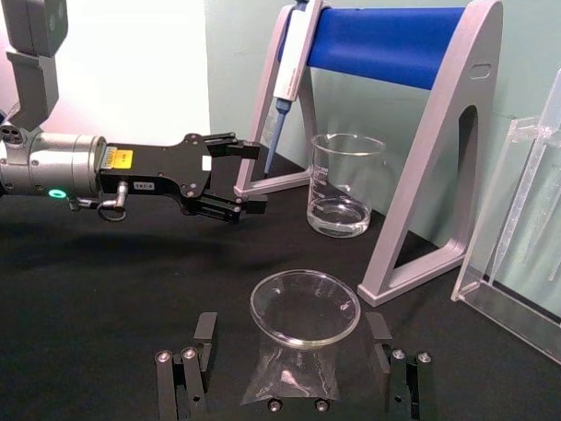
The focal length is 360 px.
1. Estimate the camera's range to the surface at (378,261).
Its depth is about 35.5 centimetres.
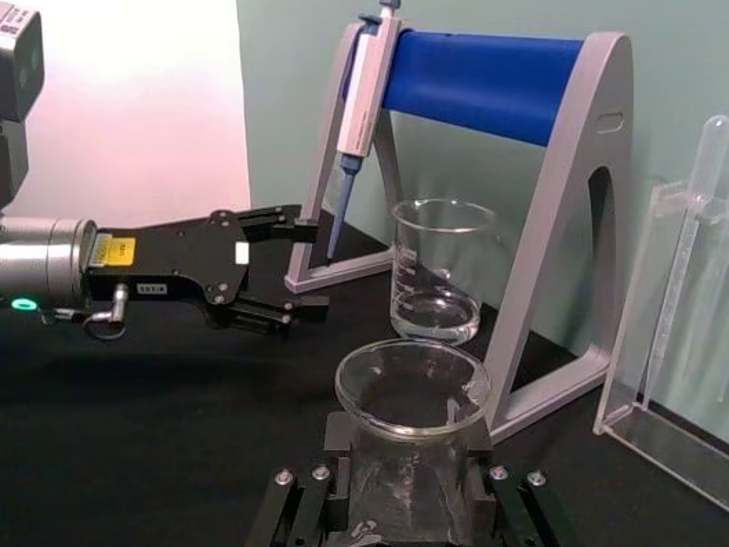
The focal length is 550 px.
2. Estimate the camera's range to the surface at (62,493).
Its depth is about 33.9 centimetres.
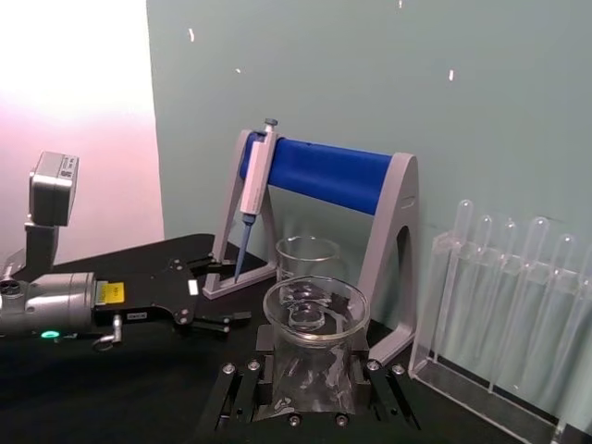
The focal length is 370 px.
3. Estimate the camera's range to the surface at (240,140).
Its depth is about 56.5 centimetres.
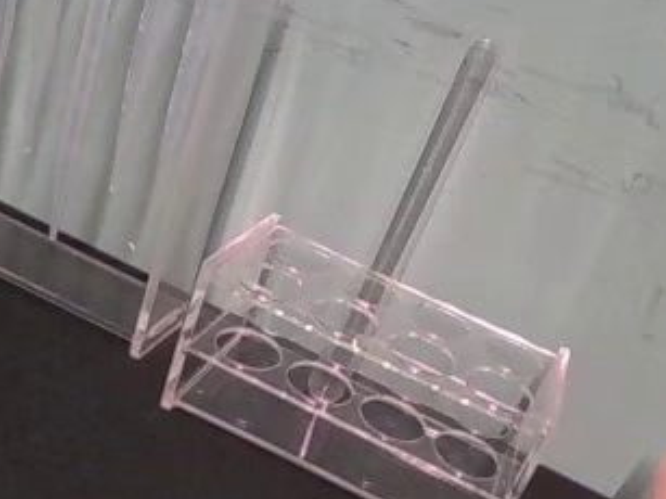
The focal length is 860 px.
4. Estimate the camera's range to the surface at (502,94).
Its depth is about 37.8 centimetres.
